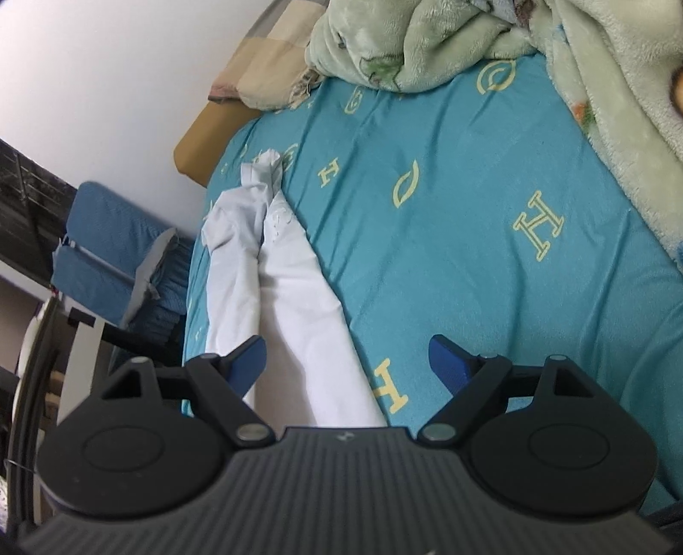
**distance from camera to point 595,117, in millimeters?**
The depth is 159 mm.

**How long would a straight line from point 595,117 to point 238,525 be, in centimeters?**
Close to 28.6 cm.

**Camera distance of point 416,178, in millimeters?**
Estimated at 350 mm.

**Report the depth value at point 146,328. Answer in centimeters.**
Estimated at 116.2 cm.

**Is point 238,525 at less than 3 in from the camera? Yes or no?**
Yes

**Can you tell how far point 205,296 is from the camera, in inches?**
Maybe 24.1 in.

